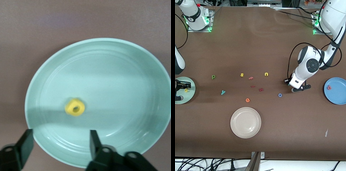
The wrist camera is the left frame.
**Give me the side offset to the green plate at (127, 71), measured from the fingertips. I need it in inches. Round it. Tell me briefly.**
3 in right.

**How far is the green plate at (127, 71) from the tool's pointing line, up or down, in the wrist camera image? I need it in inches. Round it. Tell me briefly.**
Offset is 3 in up.

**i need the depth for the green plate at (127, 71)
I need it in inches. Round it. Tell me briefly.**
7 in.

